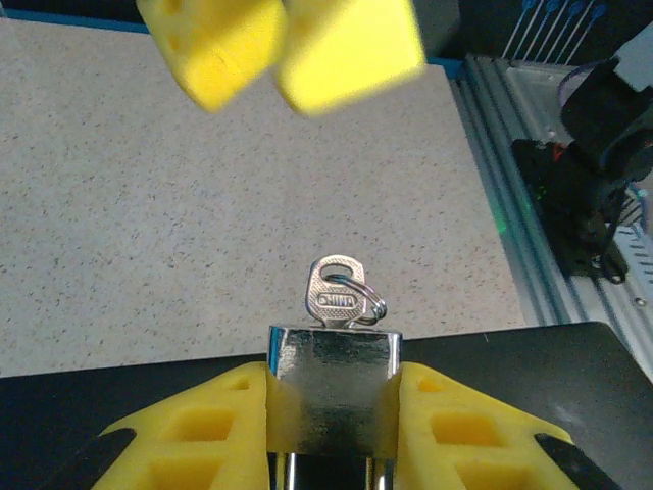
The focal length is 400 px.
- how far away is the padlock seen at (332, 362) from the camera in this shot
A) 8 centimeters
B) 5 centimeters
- A
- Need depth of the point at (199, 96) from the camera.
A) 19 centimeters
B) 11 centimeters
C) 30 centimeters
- B
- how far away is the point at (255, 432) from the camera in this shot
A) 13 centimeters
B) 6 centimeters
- B
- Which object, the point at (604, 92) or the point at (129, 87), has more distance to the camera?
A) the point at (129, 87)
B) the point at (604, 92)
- A
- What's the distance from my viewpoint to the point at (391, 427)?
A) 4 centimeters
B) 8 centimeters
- B
